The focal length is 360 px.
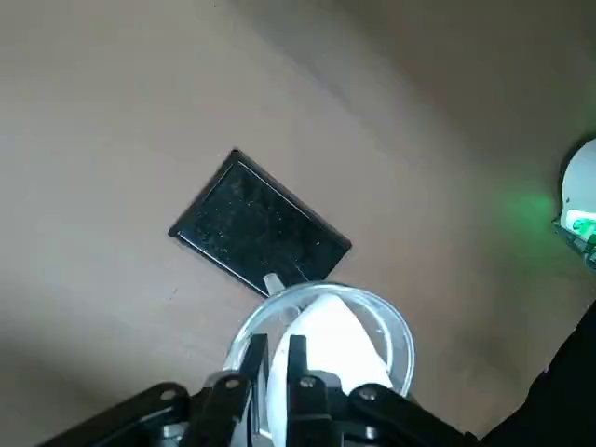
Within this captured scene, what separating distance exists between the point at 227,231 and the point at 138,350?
19.7 cm

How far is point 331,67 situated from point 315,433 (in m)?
0.457

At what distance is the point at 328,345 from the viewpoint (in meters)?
0.181

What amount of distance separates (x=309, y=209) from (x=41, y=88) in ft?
1.100

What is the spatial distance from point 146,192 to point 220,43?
7.76 inches

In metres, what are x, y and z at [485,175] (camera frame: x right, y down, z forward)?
(0.288, -0.077, 0.554)

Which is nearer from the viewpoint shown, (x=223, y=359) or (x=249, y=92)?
(x=249, y=92)

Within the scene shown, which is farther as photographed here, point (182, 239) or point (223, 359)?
point (223, 359)

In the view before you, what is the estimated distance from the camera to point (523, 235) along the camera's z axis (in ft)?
1.958

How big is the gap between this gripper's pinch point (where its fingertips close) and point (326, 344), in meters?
0.034

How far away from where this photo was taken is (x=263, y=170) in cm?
46.5

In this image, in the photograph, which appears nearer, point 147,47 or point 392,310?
point 392,310

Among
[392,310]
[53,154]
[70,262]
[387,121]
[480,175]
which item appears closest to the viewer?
[392,310]

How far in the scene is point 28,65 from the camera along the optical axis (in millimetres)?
379

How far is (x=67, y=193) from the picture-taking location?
41.1 cm

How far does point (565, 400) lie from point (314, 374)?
30.59 inches

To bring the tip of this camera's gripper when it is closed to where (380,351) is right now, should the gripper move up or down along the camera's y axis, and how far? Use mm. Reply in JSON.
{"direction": "down", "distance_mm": 31}

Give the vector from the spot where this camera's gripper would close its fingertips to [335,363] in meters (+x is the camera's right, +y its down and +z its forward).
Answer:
(0.026, 0.014, 0.022)

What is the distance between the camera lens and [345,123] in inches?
18.92

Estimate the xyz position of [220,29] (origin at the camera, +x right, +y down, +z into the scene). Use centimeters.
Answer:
(-9.2, -22.9, 41.9)

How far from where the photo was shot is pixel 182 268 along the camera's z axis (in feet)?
1.514

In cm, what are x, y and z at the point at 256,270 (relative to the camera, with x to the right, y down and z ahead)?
(-5.6, 5.9, 47.3)

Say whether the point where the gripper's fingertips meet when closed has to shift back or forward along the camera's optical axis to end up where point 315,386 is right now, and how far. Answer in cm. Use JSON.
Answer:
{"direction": "back", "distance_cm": 5.1}

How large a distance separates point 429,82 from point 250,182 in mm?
287

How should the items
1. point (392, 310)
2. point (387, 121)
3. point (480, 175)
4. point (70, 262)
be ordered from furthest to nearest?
1. point (480, 175)
2. point (387, 121)
3. point (70, 262)
4. point (392, 310)

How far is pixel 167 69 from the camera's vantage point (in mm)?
413

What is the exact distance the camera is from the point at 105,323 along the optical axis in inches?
17.71
